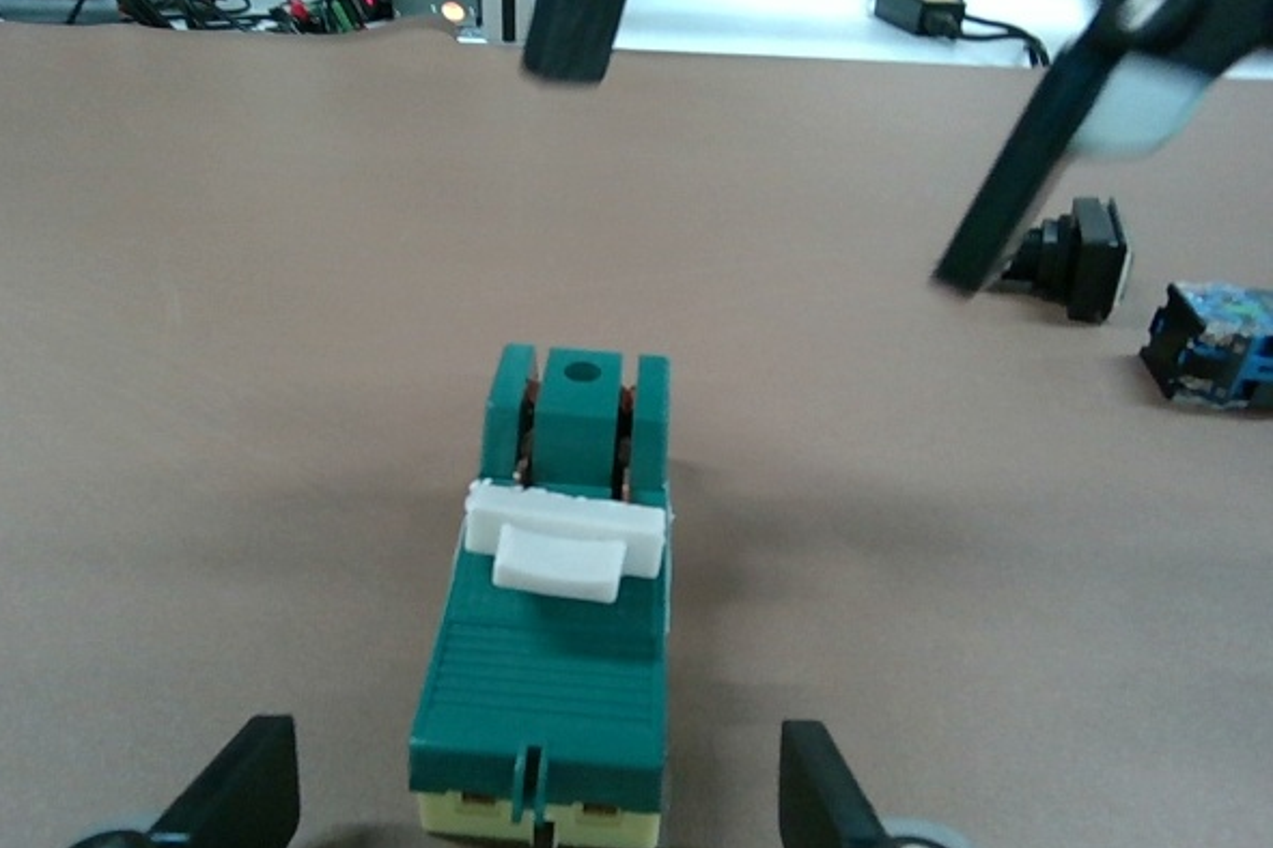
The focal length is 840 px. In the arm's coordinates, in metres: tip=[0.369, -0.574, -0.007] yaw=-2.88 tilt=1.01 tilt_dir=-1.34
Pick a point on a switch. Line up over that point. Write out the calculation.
Switch: at (548, 651)
Going straight down, the gripper lands at: (538, 768)
Gap right in the image ≈ 0.002 m
Gap up in the image ≈ 0.007 m
Image right, in the arm's axes = (cos(yaw), sin(yaw)) = (cos(-2.88), sin(-2.88)) = (-0.966, -0.259)
Image up, in the arm's axes = (-sin(yaw), cos(yaw)) = (0.259, -0.966)
Move = gap right × image right + gap up × image up = 0.002 × (-0.966, -0.259) + 0.007 × (0.259, -0.966) = (0.000, -0.007) m
Goal = tip + move = (0.369, -0.574) + (0.000, -0.007) = (0.369, -0.581) m
Length of the move = √(0.000² + (-0.007)²) = 0.007 m
Lined up already (within 0.02 m)? 0.007 < 0.02, so yes
